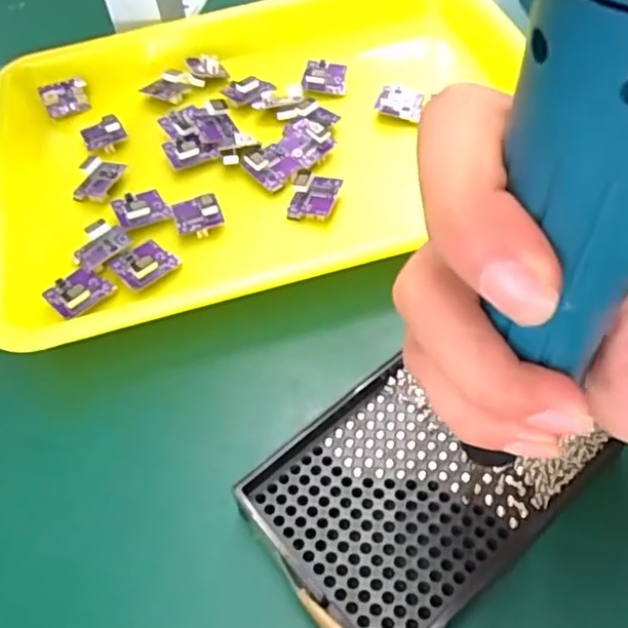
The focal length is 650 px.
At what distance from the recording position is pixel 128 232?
1.168 ft

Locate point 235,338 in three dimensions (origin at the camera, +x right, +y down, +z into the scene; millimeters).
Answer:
(-39, 12, 325)

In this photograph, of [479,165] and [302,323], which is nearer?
[479,165]

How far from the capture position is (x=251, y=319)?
1.059 ft

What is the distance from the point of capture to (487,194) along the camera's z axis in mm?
121

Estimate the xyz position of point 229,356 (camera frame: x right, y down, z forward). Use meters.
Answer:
(-0.042, 0.021, 0.328)

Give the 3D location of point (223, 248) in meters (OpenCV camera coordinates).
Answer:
(-0.050, -0.036, 0.357)

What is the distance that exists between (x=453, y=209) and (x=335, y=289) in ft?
0.66

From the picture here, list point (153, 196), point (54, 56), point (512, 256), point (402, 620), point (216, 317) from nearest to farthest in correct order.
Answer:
point (512, 256), point (402, 620), point (216, 317), point (153, 196), point (54, 56)

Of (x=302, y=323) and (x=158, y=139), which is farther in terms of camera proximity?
(x=158, y=139)

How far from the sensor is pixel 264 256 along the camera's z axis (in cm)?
35.7

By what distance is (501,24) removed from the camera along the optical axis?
0.45 meters

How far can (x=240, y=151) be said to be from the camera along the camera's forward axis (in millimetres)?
382

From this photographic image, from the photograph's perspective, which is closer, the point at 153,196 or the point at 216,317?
the point at 216,317

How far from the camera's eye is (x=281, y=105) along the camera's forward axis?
409 millimetres

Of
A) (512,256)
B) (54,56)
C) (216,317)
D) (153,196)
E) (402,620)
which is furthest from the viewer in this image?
(54,56)

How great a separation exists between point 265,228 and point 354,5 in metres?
0.19

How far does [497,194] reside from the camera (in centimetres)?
12.1

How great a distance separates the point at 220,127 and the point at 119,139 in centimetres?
6.4

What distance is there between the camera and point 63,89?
0.44 meters

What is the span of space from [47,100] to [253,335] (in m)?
0.24

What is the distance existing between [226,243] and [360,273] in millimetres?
82

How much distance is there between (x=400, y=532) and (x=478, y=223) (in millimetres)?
163
